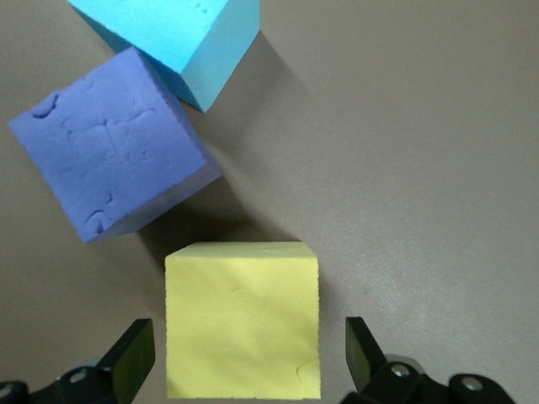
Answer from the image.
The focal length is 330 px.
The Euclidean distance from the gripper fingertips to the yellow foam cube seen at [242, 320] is 1.8 in.
